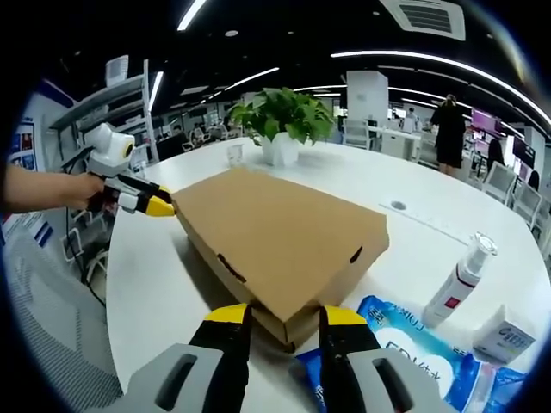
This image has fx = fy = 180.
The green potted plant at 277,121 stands 26.2 centimeters high.
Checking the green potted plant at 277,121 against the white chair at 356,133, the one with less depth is the green potted plant.
